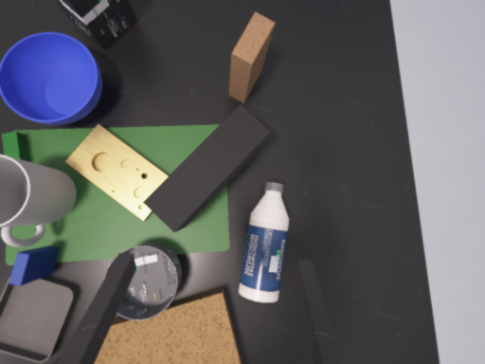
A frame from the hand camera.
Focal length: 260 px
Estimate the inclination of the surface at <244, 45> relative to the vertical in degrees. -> 90
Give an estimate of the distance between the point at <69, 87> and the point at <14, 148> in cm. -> 13
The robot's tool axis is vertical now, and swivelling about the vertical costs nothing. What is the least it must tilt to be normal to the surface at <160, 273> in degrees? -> 0
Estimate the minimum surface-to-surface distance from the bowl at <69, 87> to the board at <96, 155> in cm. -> 2
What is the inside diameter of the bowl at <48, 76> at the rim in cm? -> 13
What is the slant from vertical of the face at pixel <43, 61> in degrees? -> 37
